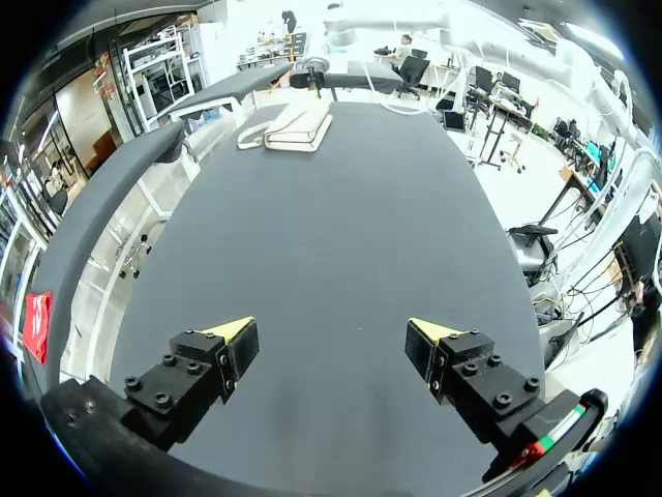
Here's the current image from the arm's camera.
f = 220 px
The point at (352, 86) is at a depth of 122.4 centimetres.
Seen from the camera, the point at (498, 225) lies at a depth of 34.8 centimetres.
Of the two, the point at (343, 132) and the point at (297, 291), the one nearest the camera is the point at (297, 291).
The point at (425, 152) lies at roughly 49.4 centimetres from the camera.
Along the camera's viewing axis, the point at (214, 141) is 207.3 centimetres out.
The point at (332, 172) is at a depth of 43.6 centimetres.
